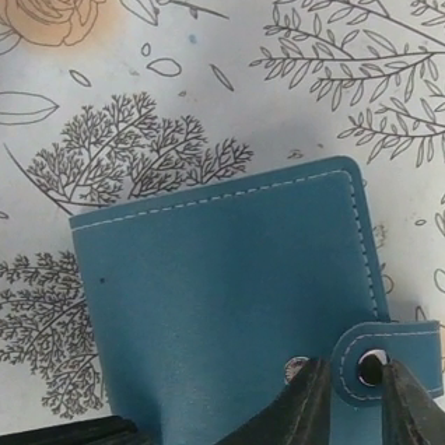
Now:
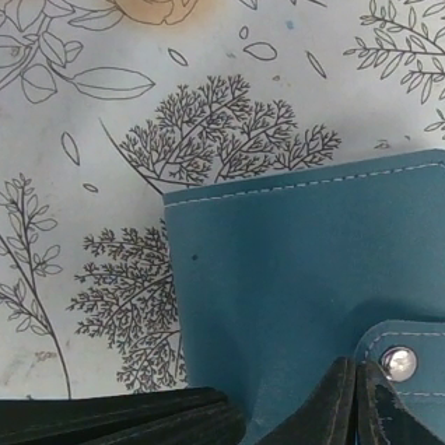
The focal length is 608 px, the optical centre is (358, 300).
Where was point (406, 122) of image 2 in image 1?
[318, 130]
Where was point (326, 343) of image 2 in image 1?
[242, 359]
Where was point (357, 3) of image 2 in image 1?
[260, 13]
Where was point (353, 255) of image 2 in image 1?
[262, 270]
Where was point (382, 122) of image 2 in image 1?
[294, 132]
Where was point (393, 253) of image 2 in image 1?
[303, 266]
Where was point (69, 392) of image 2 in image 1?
out of view
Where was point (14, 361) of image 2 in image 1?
out of view
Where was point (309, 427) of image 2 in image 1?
on the gripper
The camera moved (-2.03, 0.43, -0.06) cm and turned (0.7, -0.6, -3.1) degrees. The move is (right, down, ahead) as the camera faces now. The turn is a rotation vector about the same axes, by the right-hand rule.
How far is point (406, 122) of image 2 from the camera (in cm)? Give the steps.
In image 1: (318, 130)
Lens distortion: small
Corrected for the turn = (318, 130) rotated by (-0.7, 0.6, 3.1) degrees = (334, 136)
Parallax in x = 334 - 406 = -72 px
Pixels from centre = 334 - 358 = -24 px
Depth = (focal length * move right - pixels from centre * move ahead) / parallax = (608 * (-2.03) - (-24) * (-0.06)) / (-72) = (-1234.24 - 1.44) / (-72) = -1235.68 / (-72) = 17.2 cm
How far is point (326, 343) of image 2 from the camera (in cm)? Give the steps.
In image 1: (242, 359)
Lens distortion: small
Corrected for the turn = (242, 359) rotated by (-0.7, 0.6, 3.1) degrees = (245, 360)
Parallax in x = 245 - 326 = -81 px
Pixels from centre = 245 - 358 = -113 px
Depth = (focal length * move right - pixels from centre * move ahead) / parallax = (608 * (-2.03) - (-113) * (-0.06)) / (-81) = (-1234.24 - 6.78) / (-81) = -1241.02 / (-81) = 15.3 cm
